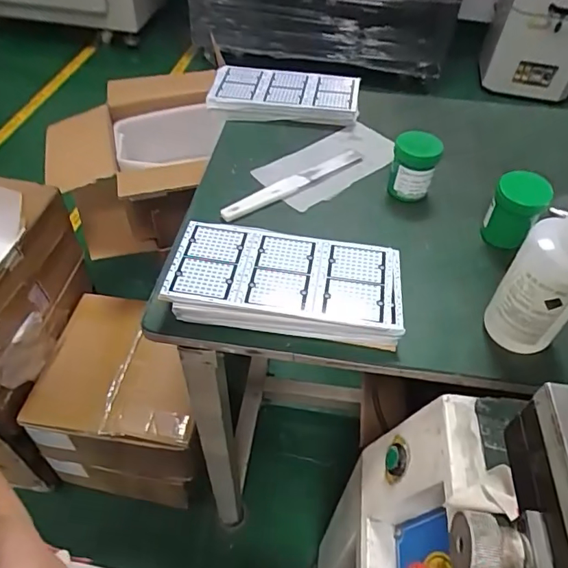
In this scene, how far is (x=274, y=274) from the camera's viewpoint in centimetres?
54.9

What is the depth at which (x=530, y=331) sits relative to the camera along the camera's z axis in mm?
492

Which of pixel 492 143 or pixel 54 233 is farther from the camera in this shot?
pixel 54 233

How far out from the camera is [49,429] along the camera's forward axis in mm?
875

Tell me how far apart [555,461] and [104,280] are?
1.667m

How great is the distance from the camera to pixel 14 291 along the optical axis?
2.888ft

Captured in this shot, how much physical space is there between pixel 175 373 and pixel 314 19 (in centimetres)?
214.4

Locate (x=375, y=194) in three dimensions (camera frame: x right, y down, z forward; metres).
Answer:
(0.136, -0.133, 0.725)

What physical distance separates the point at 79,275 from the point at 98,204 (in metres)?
0.222

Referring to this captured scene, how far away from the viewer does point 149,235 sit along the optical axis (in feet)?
3.895

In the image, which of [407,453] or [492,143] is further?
[492,143]

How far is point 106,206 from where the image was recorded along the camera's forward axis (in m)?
1.221

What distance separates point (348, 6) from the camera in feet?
7.696

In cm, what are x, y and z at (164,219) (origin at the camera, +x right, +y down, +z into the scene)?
(-27.6, -14.9, 112.8)

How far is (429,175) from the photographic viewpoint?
0.666 m

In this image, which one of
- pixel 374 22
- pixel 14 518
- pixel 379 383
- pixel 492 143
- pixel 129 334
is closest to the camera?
pixel 14 518

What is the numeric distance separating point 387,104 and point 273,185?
36.9cm

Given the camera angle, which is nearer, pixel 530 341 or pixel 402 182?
pixel 530 341

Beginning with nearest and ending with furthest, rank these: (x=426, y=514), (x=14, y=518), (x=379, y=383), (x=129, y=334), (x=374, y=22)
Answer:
(x=14, y=518)
(x=426, y=514)
(x=379, y=383)
(x=129, y=334)
(x=374, y=22)

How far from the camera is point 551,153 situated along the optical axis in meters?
0.703

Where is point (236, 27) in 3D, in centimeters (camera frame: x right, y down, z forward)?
(-25.7, -138.2, 262.4)

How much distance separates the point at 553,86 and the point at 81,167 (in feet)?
7.539

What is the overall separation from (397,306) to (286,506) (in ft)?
2.549
